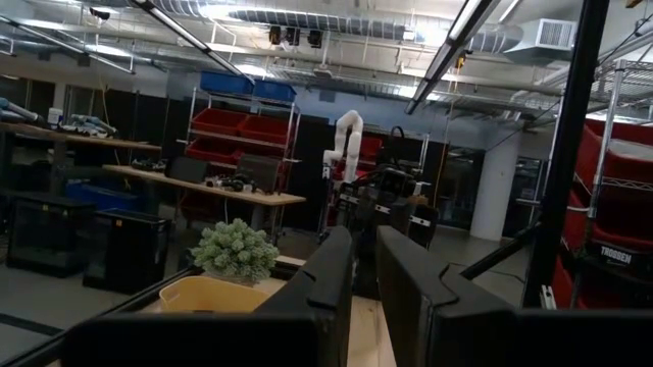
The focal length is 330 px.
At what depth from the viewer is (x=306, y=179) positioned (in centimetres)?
353.9

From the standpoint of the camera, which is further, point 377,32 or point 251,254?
point 377,32

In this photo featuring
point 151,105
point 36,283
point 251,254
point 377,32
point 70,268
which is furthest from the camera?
point 151,105

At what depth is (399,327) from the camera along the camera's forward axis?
80 mm

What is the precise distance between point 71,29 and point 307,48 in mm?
2980

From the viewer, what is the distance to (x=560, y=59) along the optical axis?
3021 mm

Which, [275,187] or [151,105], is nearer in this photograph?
[275,187]

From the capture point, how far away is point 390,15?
3382 millimetres

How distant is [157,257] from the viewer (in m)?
2.278

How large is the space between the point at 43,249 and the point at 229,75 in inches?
90.10

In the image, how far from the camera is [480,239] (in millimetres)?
4486

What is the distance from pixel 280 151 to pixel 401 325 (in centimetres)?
348.9

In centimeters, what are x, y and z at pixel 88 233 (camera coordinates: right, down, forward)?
(-172.7, 34.1, 235.2)

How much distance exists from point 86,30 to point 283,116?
2.888 metres

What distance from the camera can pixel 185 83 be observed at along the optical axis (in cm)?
426.9

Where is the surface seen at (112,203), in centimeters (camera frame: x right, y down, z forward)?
(-182.9, 14.3, 277.8)

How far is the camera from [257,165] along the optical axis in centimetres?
322.9

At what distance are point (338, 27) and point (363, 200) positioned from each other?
3.468 meters

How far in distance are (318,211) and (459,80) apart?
217.6 centimetres

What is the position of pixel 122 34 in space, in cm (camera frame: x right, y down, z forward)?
(-259.7, -192.5, 413.0)

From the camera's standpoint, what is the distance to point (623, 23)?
7.732 feet

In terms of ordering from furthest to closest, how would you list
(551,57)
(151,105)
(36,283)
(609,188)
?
(151,105), (551,57), (36,283), (609,188)

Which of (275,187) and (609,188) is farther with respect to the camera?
(275,187)
